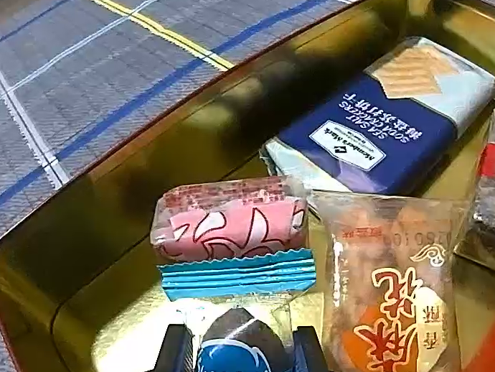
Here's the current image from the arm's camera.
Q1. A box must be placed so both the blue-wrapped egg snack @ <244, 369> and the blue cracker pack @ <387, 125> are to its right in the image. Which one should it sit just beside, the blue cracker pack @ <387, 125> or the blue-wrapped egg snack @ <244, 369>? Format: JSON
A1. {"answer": "the blue-wrapped egg snack"}

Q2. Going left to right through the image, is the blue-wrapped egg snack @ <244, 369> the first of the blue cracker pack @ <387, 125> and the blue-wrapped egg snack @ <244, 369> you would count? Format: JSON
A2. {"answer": "yes"}

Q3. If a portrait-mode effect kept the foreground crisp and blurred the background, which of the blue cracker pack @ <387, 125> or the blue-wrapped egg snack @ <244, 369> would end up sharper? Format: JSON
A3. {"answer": "the blue-wrapped egg snack"}

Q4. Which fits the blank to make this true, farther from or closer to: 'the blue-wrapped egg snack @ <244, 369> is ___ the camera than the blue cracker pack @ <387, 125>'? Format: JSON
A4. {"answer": "closer to"}

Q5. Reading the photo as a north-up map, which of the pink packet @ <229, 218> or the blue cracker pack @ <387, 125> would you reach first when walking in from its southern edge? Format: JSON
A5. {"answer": "the pink packet"}

